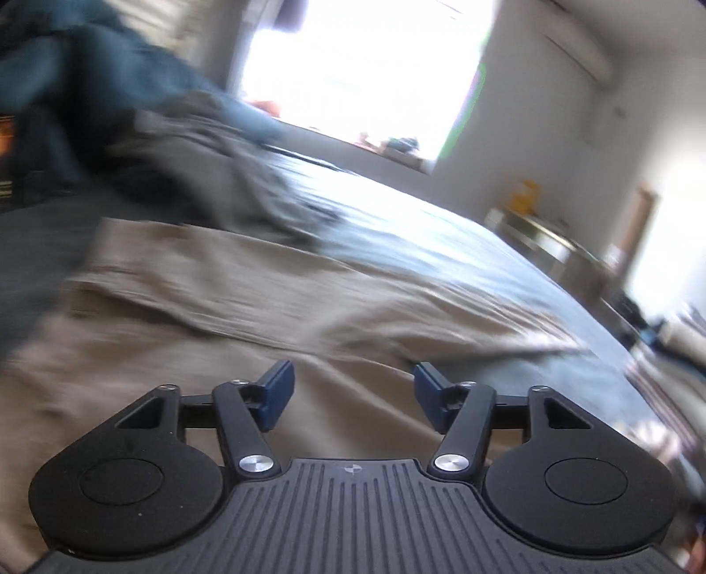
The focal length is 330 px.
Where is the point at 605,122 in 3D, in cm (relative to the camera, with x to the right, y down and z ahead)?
(199.4, -133.5, 179.6)

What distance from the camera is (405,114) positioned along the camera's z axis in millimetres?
2230

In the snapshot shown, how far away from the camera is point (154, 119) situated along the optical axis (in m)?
0.470

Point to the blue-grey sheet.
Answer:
(441, 239)

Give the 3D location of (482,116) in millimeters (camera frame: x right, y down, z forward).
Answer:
(898, -1219, 1966)

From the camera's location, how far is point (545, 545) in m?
0.035

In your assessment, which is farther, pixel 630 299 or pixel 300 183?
pixel 630 299

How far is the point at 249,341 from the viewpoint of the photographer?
0.239 meters

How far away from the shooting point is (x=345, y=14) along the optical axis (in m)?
1.806

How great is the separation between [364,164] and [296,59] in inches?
37.13

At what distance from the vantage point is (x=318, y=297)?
1.154 feet

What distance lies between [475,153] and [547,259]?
89.5cm

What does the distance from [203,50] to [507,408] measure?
7.301ft

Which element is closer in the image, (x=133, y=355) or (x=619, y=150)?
(x=133, y=355)

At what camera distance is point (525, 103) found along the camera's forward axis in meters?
1.902

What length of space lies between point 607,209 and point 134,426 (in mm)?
2581

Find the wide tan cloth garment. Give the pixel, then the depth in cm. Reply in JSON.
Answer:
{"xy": [246, 300], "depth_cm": 29.1}

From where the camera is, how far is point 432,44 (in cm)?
197.4

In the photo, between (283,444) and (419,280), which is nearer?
(283,444)
